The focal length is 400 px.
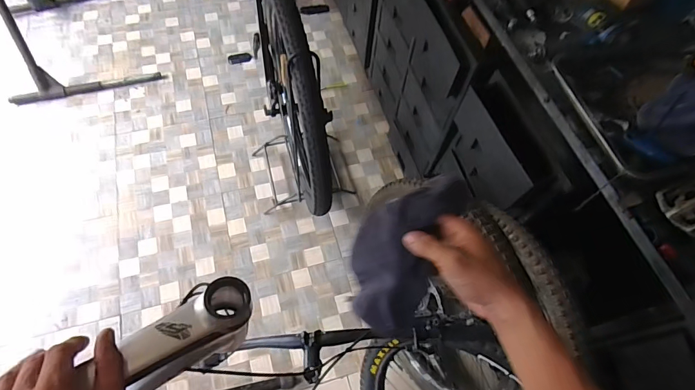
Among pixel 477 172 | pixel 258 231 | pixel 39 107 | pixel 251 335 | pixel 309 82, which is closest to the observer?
pixel 309 82

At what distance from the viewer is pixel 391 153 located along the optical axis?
1.806m

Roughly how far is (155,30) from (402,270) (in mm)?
2119

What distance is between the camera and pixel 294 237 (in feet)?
5.158

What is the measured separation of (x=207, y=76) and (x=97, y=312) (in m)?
1.137

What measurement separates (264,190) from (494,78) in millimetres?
997

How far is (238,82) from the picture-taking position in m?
1.931

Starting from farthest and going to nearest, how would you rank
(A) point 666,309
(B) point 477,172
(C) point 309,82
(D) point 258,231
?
(D) point 258,231
(B) point 477,172
(C) point 309,82
(A) point 666,309

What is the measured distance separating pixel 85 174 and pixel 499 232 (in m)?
1.619

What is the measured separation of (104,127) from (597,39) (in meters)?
1.830

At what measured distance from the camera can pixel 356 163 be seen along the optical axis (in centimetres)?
177.9

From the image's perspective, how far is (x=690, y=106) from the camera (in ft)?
2.237

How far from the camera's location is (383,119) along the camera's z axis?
6.237ft

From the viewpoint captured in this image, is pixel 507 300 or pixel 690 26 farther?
pixel 690 26

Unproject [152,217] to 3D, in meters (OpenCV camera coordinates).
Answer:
(-0.764, 0.087, 1.563)

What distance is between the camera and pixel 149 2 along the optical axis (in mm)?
2150

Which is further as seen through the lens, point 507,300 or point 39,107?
point 39,107

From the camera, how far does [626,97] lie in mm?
767

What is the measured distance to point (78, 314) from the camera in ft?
4.517

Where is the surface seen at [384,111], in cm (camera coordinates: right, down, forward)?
(17.7, -39.8, 190.0)

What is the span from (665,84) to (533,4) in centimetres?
36.2

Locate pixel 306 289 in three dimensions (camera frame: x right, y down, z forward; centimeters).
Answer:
(-15.1, 35.0, 147.0)

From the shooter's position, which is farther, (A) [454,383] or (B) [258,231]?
(B) [258,231]
